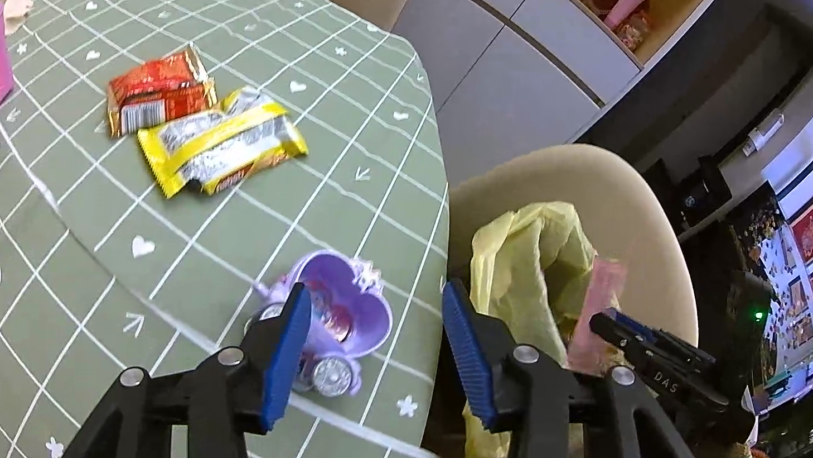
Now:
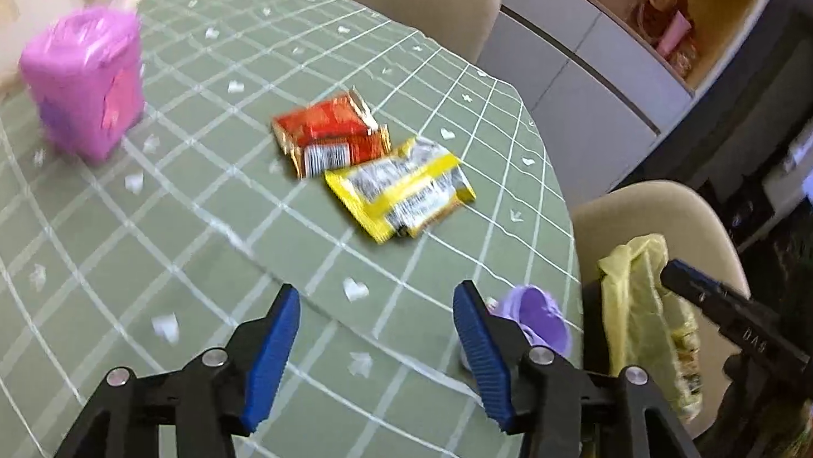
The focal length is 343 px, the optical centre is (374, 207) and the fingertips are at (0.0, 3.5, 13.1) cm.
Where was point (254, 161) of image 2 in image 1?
[84, 123]
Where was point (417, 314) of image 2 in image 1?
[202, 276]
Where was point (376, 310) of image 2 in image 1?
[159, 269]
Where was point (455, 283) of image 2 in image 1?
[253, 244]
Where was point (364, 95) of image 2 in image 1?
[210, 51]
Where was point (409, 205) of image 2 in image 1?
[208, 158]
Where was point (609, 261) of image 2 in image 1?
[483, 230]
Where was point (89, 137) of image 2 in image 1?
out of view
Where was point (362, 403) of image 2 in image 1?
[130, 364]
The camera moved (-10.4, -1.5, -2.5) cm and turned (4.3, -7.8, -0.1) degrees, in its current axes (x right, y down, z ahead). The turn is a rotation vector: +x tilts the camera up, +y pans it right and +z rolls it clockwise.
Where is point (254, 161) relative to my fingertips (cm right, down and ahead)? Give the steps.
Same point in image 1: (84, 123)
Lens distortion: too large to triangulate
Depth by eye ≈ 24.2 cm
Right of the camera ≈ -8.9 cm
Down from the camera ≈ -3.5 cm
From the fingertips = (right, down, depth) - fingertips = (-8.9, -3.5, 24.2) - (0.0, 3.5, 13.1) = (-8.9, -7.0, 11.1) cm
Would closing now pinch that exact spot? no
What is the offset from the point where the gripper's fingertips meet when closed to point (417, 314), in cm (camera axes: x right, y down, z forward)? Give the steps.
Same point in image 1: (202, 276)
Lens distortion: too large to triangulate
Depth by eye ≈ 21.4 cm
Right of the camera ≈ 2.8 cm
Down from the camera ≈ 6.9 cm
From the fingertips = (right, down, depth) - fingertips = (2.8, 6.9, 21.4) - (0.0, 3.5, 13.1) = (2.8, 3.4, 8.3) cm
Would closing now pinch that exact spot? no
